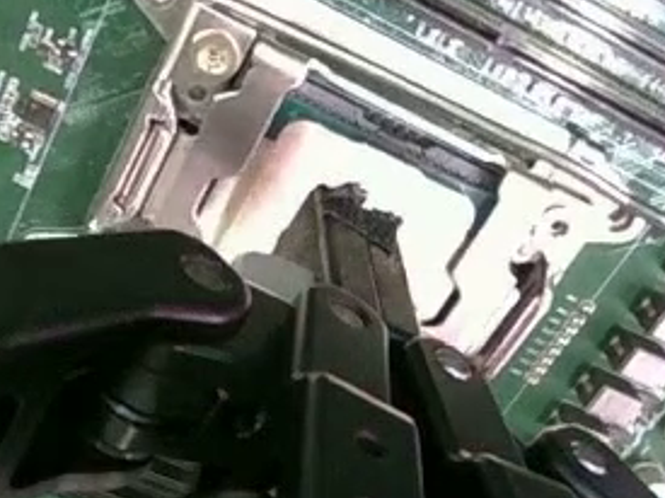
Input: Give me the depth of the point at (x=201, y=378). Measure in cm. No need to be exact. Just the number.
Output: 11
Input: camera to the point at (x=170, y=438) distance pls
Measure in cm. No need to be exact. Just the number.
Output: 11
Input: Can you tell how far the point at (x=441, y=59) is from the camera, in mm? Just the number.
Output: 167
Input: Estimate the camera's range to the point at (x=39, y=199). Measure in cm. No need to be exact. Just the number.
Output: 18
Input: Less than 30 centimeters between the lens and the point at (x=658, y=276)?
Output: yep
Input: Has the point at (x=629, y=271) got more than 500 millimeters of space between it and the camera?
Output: nope
